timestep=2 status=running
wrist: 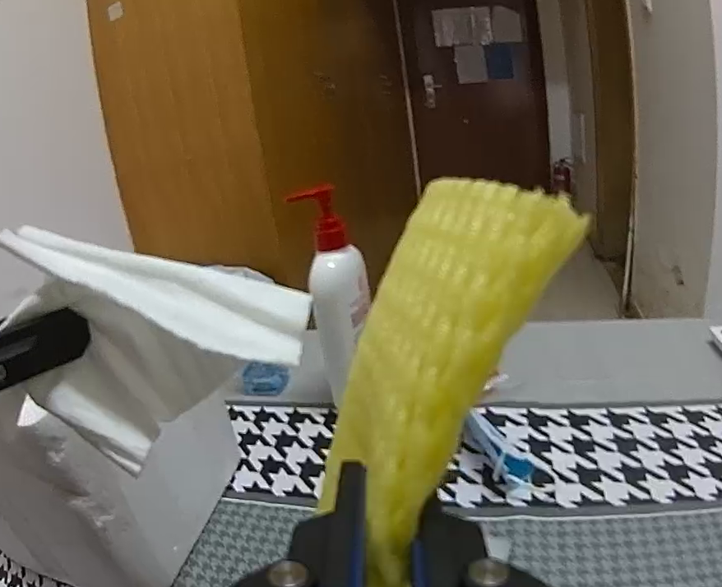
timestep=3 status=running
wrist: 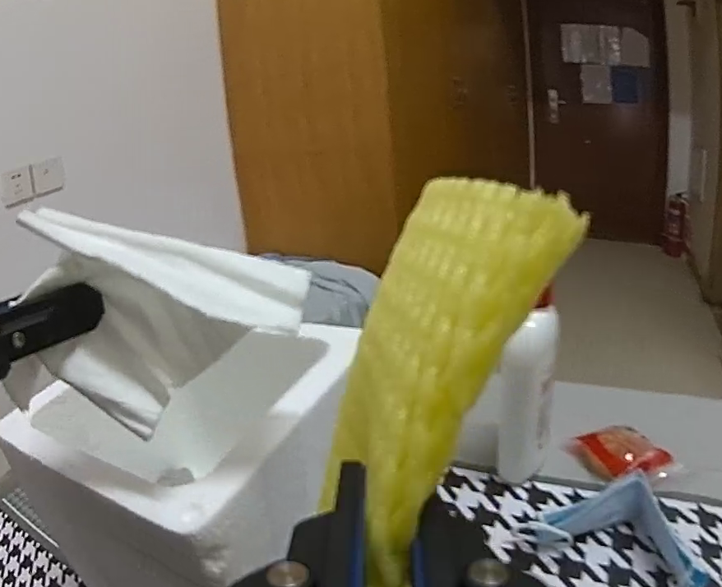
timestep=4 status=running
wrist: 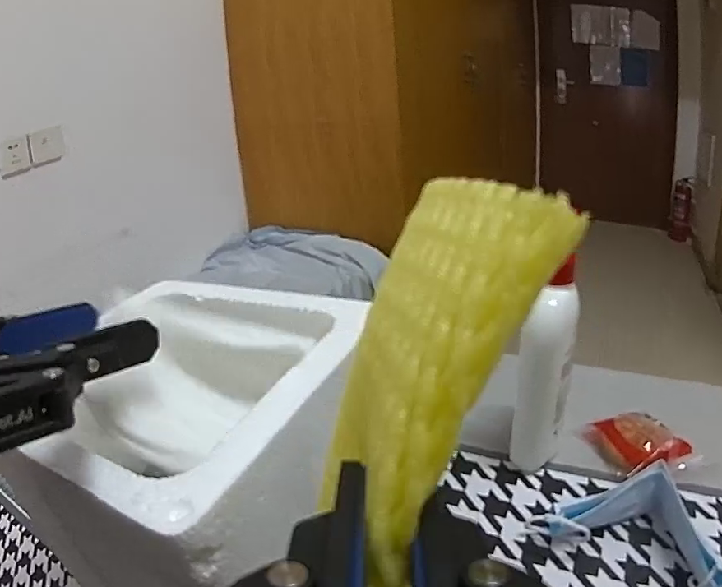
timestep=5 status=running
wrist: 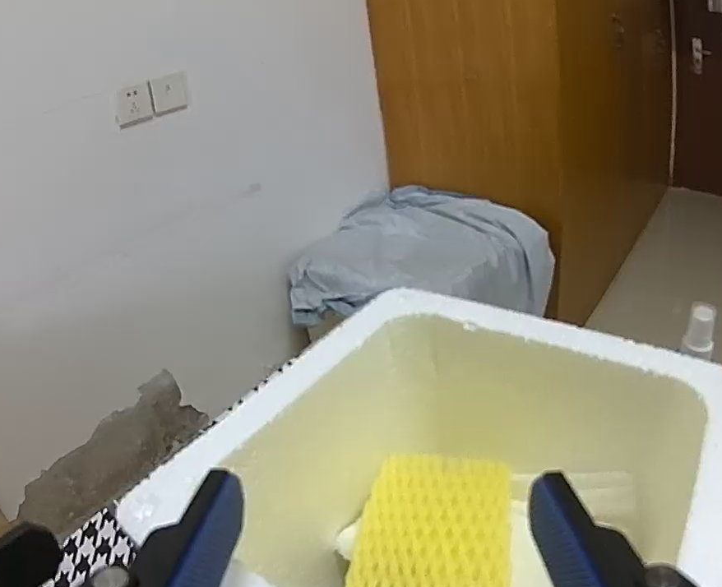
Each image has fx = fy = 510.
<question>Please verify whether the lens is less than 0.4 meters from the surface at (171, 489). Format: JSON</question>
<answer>{"answer": true}</answer>
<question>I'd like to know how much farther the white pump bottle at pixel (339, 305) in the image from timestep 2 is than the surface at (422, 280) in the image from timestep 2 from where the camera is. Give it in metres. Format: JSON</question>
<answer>{"answer_m": 0.3}</answer>
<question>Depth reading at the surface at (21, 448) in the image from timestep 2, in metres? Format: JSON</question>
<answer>{"answer_m": 0.2}</answer>
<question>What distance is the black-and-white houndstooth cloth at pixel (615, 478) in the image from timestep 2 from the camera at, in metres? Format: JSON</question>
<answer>{"answer_m": 0.3}</answer>
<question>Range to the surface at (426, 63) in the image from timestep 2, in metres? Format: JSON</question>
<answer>{"answer_m": 3.5}</answer>
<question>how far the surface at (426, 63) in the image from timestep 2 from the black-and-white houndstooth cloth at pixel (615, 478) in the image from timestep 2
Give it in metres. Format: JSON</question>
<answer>{"answer_m": 3.8}</answer>
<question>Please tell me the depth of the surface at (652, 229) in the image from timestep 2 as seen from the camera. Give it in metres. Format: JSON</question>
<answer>{"answer_m": 1.7}</answer>
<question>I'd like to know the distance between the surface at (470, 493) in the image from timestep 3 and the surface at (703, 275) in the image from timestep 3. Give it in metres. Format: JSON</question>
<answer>{"answer_m": 2.8}</answer>
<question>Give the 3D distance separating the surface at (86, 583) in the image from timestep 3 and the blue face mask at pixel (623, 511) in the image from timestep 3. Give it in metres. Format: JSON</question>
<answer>{"answer_m": 0.4}</answer>
